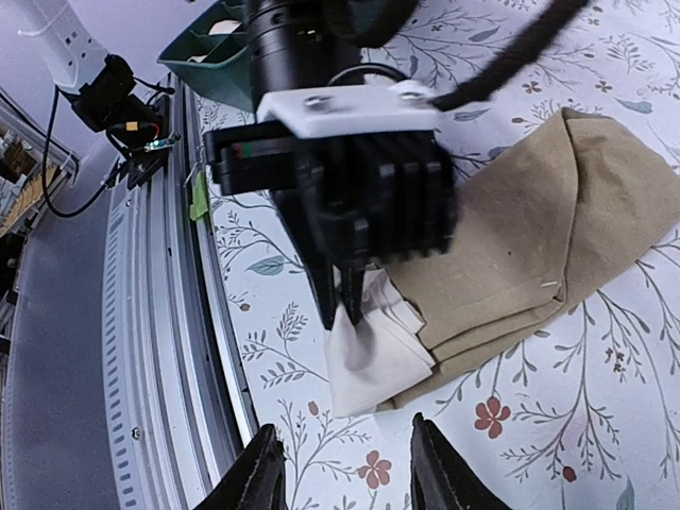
* **closer: point (122, 247) or point (530, 474):** point (530, 474)
* **point (481, 55) ↔ point (530, 474) distance:** 29 cm
* **point (122, 247) → point (530, 383) length:** 40 cm
* **farther from viewpoint point (345, 406) vs point (481, 55):** point (481, 55)
* **measured depth of point (460, 383):** 16 cm
* **point (589, 270) observed depth:** 15 cm
* **distance from camera to point (530, 383):** 15 cm
